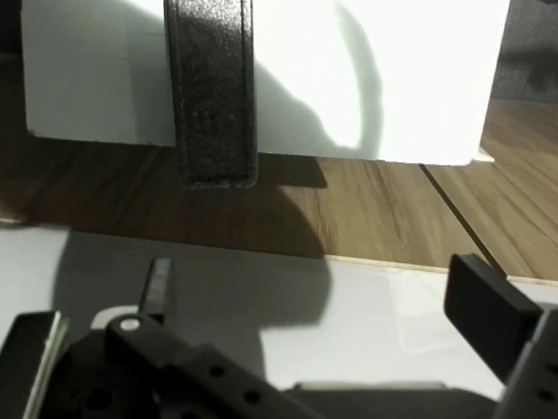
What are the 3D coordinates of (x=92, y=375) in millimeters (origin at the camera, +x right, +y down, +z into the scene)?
(-42, 37, 107)

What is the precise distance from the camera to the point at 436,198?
2.389 feet

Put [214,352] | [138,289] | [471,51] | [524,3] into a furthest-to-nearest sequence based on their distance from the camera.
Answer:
[524,3]
[138,289]
[471,51]
[214,352]

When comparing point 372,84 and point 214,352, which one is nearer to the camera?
point 214,352

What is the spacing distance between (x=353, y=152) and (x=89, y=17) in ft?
0.620

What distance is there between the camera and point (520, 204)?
75.6 cm

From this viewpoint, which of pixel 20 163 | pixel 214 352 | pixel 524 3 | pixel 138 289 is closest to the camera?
pixel 214 352

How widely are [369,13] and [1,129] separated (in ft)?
2.261

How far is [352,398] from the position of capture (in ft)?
0.307

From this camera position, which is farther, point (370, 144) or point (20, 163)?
point (20, 163)

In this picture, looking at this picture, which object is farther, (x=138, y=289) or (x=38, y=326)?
(x=138, y=289)

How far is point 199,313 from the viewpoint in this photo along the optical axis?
43.7 centimetres

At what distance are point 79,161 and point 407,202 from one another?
0.464 metres

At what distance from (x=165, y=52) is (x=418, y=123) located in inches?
6.49

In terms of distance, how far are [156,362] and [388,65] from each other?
267 mm

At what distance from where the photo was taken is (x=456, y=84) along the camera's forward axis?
0.316m

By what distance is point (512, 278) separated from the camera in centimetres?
56.6

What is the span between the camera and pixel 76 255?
0.489 meters

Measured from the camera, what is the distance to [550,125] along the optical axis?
116.4 centimetres

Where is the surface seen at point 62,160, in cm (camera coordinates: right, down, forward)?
(-31.1, -7.1, 69.1)

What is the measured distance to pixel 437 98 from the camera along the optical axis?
318 mm

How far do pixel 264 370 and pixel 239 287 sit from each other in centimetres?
10.8

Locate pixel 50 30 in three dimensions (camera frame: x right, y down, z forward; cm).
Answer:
(-14.8, -11.6, 31.3)
